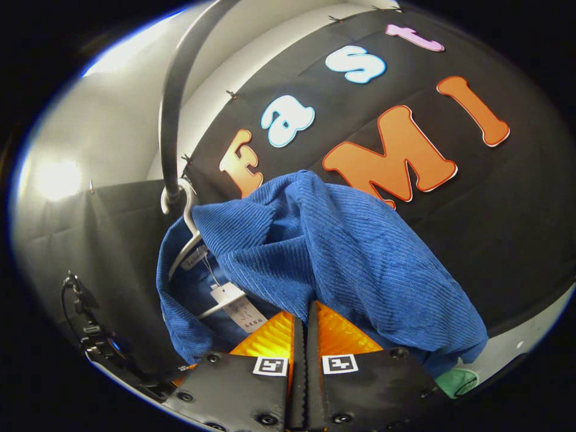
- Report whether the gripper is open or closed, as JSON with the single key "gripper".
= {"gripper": "closed"}
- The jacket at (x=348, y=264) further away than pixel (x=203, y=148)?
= No.
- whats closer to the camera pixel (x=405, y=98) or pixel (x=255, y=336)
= pixel (x=255, y=336)
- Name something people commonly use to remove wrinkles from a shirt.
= A clothes iron.
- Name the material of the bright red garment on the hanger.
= The garment is blue; it looks like corduroy.
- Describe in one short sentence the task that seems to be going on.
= The gripper seems to be handling a garment on a hanger, either hanging it up or taking it down.
